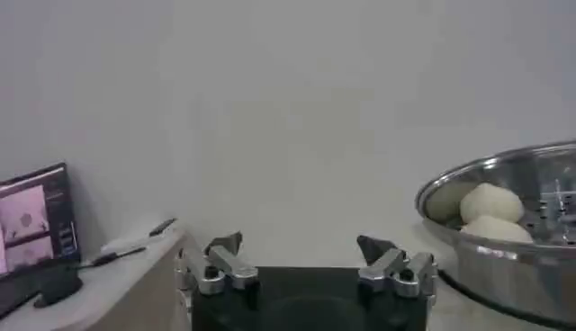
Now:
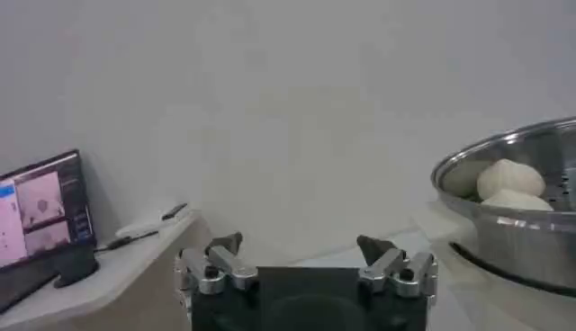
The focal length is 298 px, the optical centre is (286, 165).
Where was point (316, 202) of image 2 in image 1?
[305, 219]
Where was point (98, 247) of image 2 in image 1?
[82, 264]
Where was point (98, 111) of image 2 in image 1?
[87, 125]
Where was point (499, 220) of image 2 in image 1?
[478, 249]
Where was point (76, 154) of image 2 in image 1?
[63, 168]
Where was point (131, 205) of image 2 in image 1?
[119, 220]
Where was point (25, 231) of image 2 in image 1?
[7, 246]
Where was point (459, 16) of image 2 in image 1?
[443, 41]
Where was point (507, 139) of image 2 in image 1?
[487, 164]
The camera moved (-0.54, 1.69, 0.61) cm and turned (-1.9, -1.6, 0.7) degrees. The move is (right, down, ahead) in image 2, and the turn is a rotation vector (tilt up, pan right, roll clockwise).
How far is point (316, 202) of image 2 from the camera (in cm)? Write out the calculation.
Match in image 1: (305, 219)
Lens distortion: small
With the camera's turn undone = (305, 219) rotated by (1.9, 1.6, -0.7) degrees = (314, 209)
Shift in y = 209 - 202 = 7 px, too small to triangulate
Estimated depth ≈ 74.5 cm
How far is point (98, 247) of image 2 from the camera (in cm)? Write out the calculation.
Match in image 1: (82, 264)
Lens distortion: small
With the camera's turn undone = (82, 264) rotated by (1.9, 1.6, -0.7) degrees = (97, 254)
Shift in y = 254 - 247 = 7 px, too small to triangulate
Estimated depth ≈ 70.8 cm
